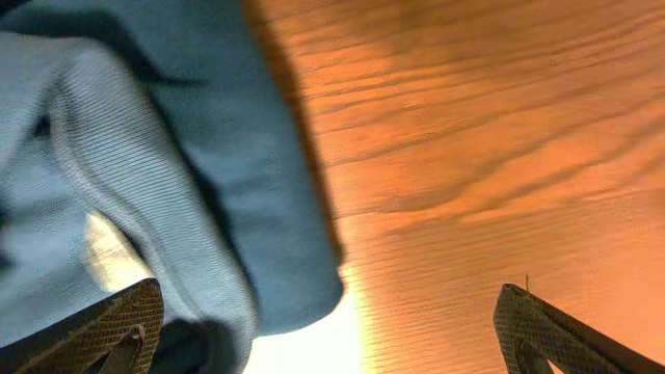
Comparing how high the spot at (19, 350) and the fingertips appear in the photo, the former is lower.
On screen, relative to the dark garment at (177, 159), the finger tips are lower.
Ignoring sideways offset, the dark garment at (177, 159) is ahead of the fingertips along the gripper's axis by 5.3 centimetres.
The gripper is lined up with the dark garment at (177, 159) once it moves 6.0 centimetres left and 2.5 centimetres up.
